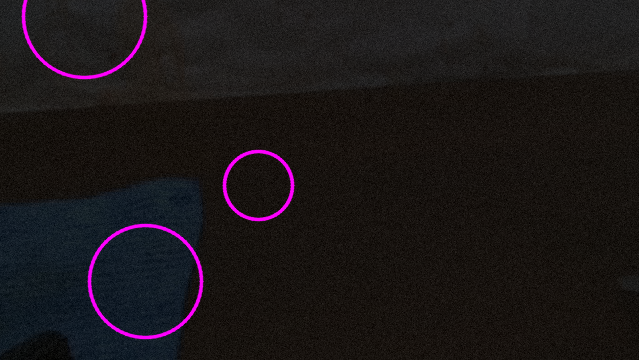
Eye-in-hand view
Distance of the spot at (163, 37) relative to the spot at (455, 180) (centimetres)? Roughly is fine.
~32 cm
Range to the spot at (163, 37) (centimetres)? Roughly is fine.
~59 cm
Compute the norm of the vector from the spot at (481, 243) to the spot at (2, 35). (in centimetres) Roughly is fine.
~49 cm
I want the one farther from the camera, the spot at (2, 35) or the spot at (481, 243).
The spot at (2, 35)
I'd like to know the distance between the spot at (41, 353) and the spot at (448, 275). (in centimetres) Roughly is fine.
~30 cm
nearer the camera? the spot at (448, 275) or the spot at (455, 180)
The spot at (448, 275)
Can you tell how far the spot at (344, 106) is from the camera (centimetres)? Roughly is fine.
~58 cm
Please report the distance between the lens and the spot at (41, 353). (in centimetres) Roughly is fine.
~9 cm
